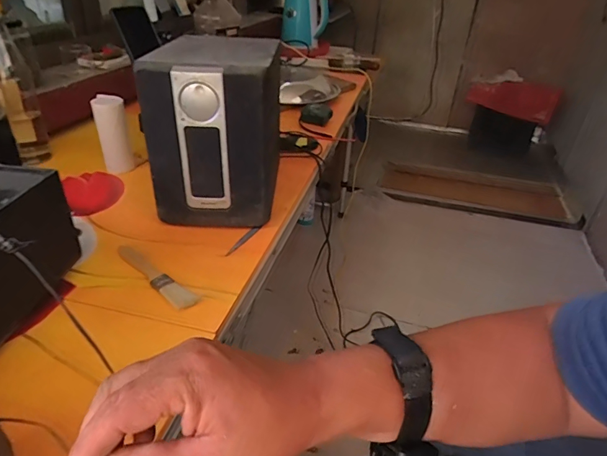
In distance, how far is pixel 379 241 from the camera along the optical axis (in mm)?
1681

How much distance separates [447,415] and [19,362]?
15.14 inches

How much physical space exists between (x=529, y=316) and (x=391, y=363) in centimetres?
12.6

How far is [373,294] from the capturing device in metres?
1.634

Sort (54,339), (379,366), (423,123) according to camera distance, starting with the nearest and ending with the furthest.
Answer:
(379,366) → (54,339) → (423,123)

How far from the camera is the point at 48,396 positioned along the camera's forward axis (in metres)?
0.378

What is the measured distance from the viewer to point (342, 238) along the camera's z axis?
1.666 metres

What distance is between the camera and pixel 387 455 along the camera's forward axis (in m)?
0.283

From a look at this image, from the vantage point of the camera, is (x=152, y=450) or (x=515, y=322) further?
(x=515, y=322)

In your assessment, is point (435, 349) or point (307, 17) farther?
point (307, 17)

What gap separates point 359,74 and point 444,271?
0.807 metres

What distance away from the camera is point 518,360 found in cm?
29.4

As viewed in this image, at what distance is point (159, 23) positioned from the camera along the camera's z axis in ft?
4.402

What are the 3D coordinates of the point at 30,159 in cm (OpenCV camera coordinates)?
(-50.9, -12.8, 79.4)

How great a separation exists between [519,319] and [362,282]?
1.337 metres

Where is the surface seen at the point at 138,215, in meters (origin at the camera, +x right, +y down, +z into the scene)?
(-0.249, -0.018, 0.642)

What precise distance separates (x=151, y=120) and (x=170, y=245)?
0.167m

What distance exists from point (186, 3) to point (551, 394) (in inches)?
62.31

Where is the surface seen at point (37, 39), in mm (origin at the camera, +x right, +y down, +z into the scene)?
(-604, -428, 968)

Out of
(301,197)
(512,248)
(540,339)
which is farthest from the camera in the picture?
(512,248)

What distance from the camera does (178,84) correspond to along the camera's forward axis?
0.509 meters

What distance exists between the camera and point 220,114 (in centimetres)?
52.3

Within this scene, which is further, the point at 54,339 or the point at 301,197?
the point at 301,197
